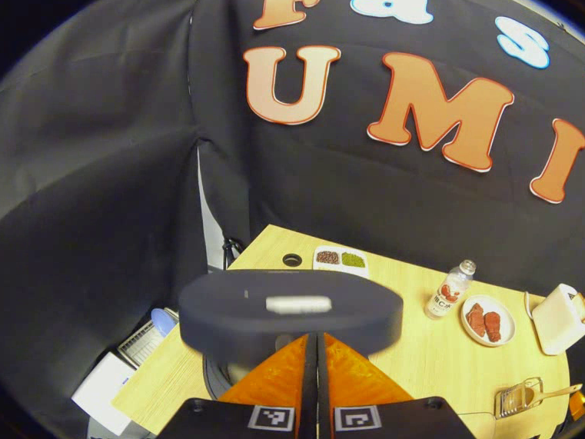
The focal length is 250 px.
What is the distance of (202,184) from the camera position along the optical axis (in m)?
0.98

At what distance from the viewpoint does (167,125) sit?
27.71 inches

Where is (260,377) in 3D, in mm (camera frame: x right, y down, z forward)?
(-16, 78, 87)

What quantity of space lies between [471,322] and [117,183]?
3.509ft

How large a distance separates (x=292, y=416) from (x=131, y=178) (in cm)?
79.3

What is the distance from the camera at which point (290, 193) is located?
31.06 inches

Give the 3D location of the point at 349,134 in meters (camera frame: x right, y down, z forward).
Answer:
(0.149, -0.262, 0.617)

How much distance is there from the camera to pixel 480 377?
0.31m

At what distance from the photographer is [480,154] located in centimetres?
48.2

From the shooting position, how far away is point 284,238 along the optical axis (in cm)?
77.5

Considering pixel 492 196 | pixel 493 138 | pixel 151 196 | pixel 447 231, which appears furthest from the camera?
pixel 151 196

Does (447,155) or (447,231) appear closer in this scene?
(447,155)

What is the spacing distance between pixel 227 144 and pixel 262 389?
0.90 metres

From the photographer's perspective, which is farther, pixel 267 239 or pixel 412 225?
pixel 267 239

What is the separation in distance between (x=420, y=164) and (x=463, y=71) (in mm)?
329

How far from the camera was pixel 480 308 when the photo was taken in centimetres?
49.6

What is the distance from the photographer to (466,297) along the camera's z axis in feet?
1.82
